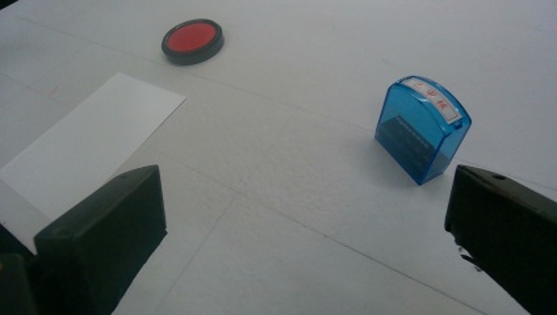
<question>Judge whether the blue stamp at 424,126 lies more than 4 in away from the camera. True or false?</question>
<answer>True</answer>
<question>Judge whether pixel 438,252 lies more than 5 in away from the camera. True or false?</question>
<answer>True</answer>
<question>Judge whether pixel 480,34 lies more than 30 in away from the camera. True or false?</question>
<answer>False</answer>
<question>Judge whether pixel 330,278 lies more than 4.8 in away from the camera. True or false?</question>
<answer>True</answer>
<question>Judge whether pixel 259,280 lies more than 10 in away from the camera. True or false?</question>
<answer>False</answer>
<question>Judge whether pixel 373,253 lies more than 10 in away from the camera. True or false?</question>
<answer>False</answer>
